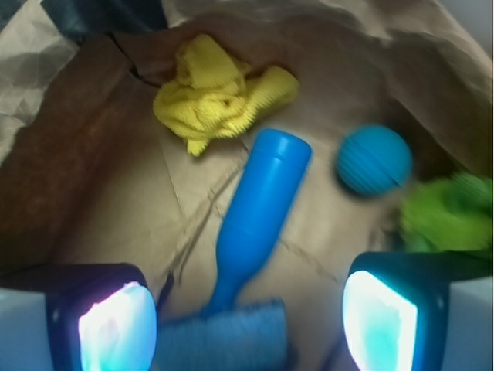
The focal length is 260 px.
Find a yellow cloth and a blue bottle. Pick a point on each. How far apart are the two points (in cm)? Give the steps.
Yellow cloth: pixel (210, 102), depth ≈ 13.5 cm
Blue bottle: pixel (280, 156), depth ≈ 13.1 cm
Offset in the image plane ≈ 4.7 cm
Depth offset = 13.5 − 13.1 = 0.4 cm
Total distance = √(offset in the image plane² + depth offset²) = √(4.7² + 0.4²) = 4.7 cm
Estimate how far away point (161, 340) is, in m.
0.120
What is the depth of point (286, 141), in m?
0.131
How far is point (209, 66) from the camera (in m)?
0.131
